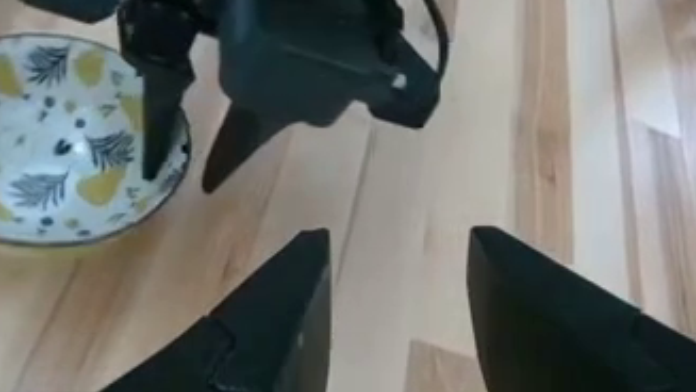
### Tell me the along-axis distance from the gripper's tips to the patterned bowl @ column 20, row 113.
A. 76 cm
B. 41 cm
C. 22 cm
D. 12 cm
C

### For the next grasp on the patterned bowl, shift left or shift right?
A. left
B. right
A

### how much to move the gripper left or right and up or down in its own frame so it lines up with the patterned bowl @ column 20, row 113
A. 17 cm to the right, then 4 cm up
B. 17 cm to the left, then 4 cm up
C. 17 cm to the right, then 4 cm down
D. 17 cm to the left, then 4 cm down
D

